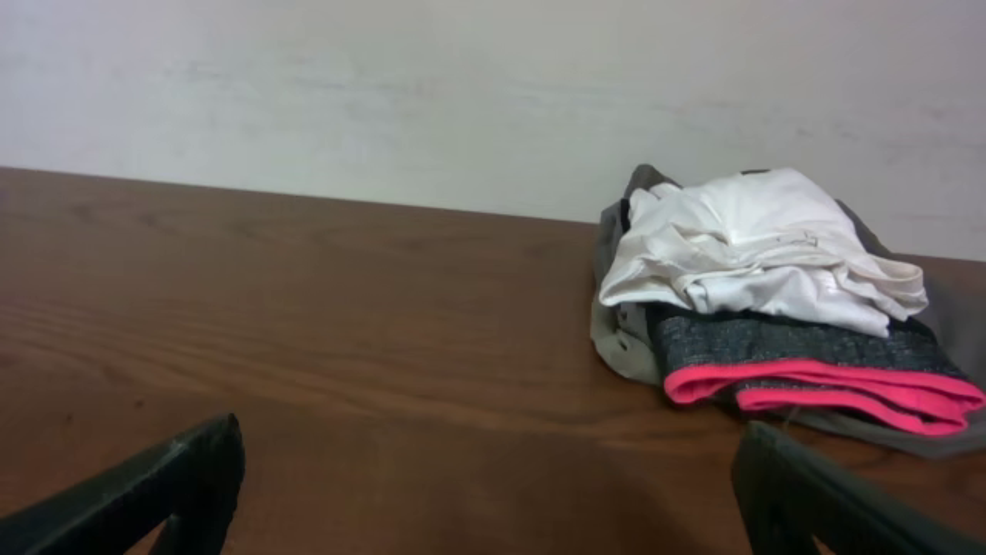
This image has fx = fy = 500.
<question>For alignment with the wood grain located at column 375, row 324, would you move the gripper left or right?
A: left B: right</question>
<answer>A</answer>
<question>After going 20 in forward, am I still short of the wood grain located at column 375, row 324?
A: Yes B: No</question>
<answer>B</answer>
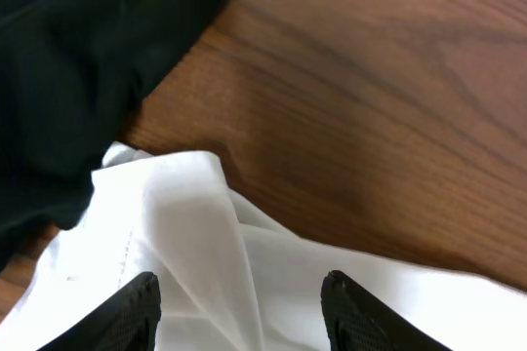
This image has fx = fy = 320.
<question>For alignment with the black garment located at column 46, row 66, would you move the gripper left or right?
A: left B: right</question>
<answer>A</answer>
<question>After going 1.8 in forward, am I still short of the black garment located at column 46, row 66?
A: Yes B: No</question>
<answer>A</answer>
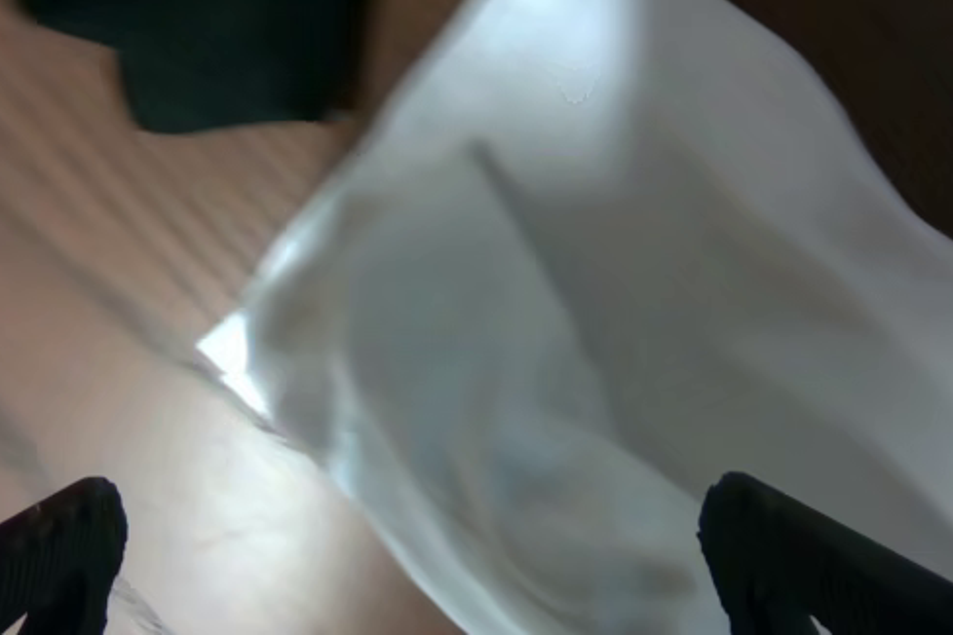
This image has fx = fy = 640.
<question>For alignment with the black garment located at column 227, row 10, would you move the gripper left or right?
A: left B: right</question>
<answer>A</answer>
<question>After going 3.2 in forward, am I still short of the black garment located at column 227, row 10?
A: No B: Yes</question>
<answer>A</answer>
